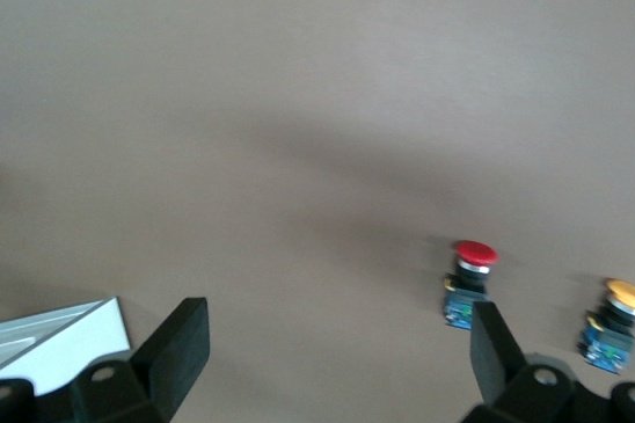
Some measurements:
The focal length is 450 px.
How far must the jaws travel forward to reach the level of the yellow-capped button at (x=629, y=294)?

Around 0.230 metres

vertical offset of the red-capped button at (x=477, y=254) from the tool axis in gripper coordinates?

Down by 0.068 metres

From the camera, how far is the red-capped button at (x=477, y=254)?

Around 0.419 metres

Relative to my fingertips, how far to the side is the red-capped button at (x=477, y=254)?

Right by 0.111 metres

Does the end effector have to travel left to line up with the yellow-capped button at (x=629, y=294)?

No

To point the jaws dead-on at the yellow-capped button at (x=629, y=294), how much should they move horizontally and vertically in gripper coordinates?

Right by 0.247 metres, down by 0.101 metres

